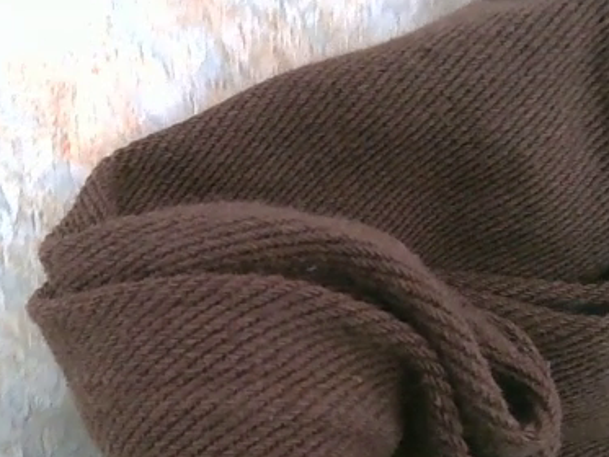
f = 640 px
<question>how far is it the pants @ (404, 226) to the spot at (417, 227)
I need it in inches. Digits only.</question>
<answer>0.1</answer>
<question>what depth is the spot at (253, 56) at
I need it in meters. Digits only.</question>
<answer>0.102</answer>
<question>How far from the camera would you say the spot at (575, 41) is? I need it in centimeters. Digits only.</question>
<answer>10.1</answer>
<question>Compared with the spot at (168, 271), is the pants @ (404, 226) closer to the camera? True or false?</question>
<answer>false</answer>
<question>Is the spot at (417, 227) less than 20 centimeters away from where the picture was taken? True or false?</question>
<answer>true</answer>
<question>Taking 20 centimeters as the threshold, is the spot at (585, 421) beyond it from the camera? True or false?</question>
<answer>false</answer>
